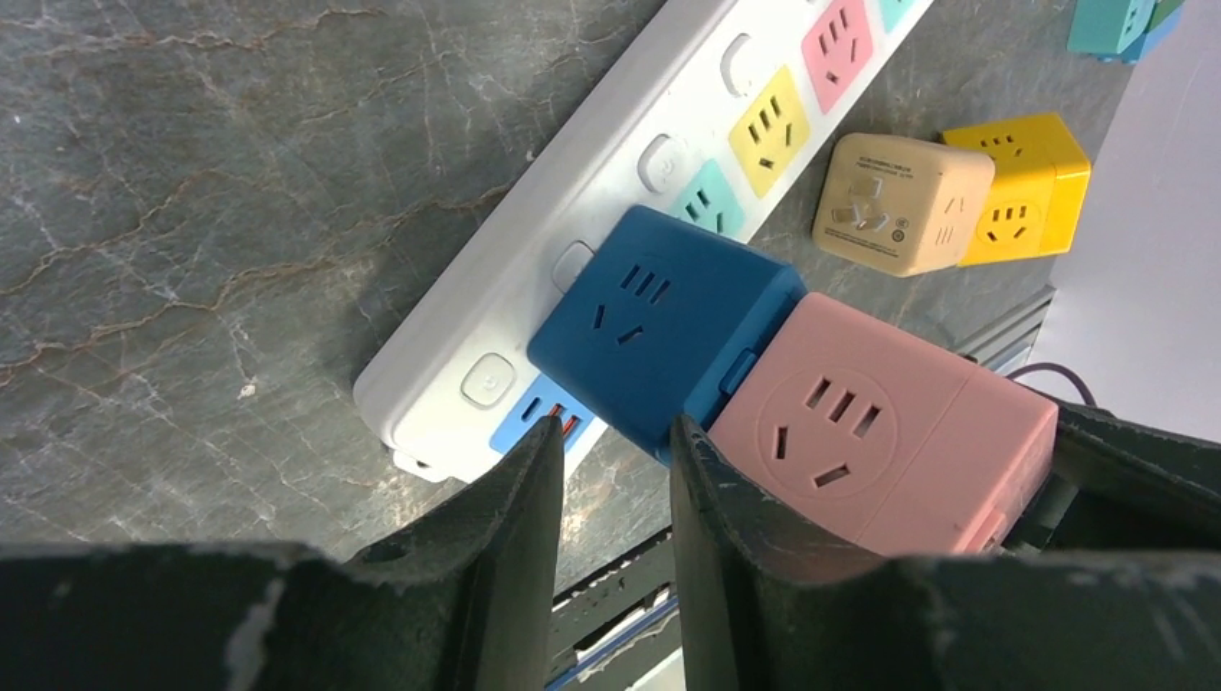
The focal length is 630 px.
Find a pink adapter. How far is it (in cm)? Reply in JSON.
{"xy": [883, 435], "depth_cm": 13.2}
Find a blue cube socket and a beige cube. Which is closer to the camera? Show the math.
Blue cube socket: pixel (667, 317), depth ≈ 16.2 cm
Beige cube: pixel (904, 190), depth ≈ 27.4 cm
Comparison: 16.2 < 27.4
Closer to the camera: blue cube socket
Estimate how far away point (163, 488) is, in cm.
16.5
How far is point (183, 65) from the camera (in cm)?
13.2
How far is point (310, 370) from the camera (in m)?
0.178
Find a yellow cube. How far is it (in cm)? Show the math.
Location: (1035, 197)
Edge pixels: (1013, 120), (1030, 257)
Span in the image = √((1030 - 1013)² + (257 - 120)²) = 138 px
Actual span ≈ 7.7 cm
Distance from the camera = focal length × actual span / span in the image = 630 × 7.7 / 138 = 35.2 cm
